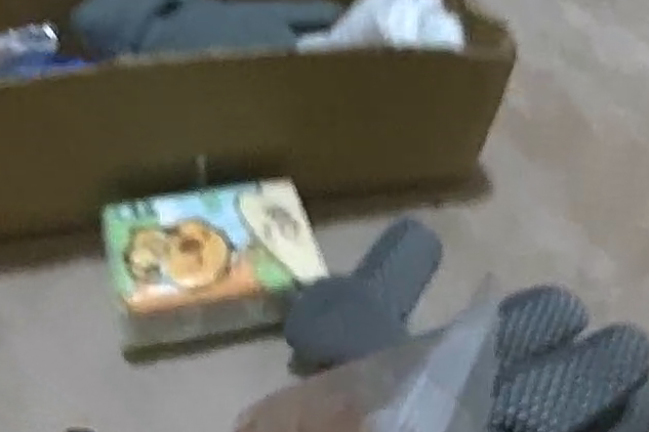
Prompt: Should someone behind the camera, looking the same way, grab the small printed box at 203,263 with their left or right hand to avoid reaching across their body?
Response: Left.

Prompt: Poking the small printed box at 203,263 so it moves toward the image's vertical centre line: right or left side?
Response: Left.

